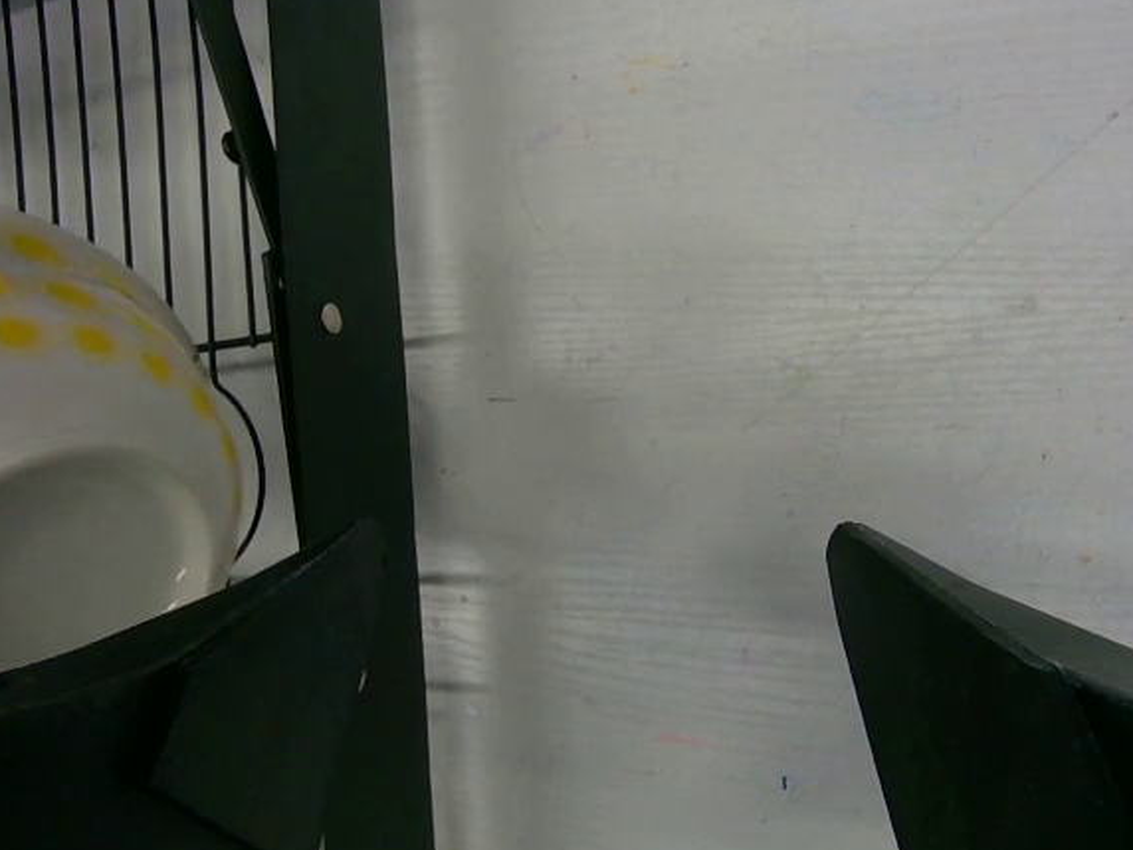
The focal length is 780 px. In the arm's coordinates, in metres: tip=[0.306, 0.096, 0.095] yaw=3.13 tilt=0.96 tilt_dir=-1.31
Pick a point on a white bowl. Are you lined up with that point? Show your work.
White bowl: pixel (102, 460)
Going straight down, the gripper lands at: (714, 516)
Error right in the image: about -0.080 m
Error up in the image: about 0.015 m
Image right, in the arm's axes = (cos(yaw), sin(yaw)) = (cos(3.13), sin(3.13)) = (-1.000, 0.012)
Image up, in the arm's axes = (-sin(yaw), cos(yaw)) = (-0.012, -1.000)
Move = error right * image right + error up * image up = -0.080 * (-1.000, 0.012) + 0.015 * (-0.012, -1.000) = (0.080, -0.016) m
Goal = tip + move = (0.306, 0.096) + (0.080, -0.016) = (0.386, 0.080) m
Length of the move = sqrt(0.080^2 + (-0.016)^2) = 0.082 m
Lined up (within 0.02 m)? 0.082 >= 0.02, so no
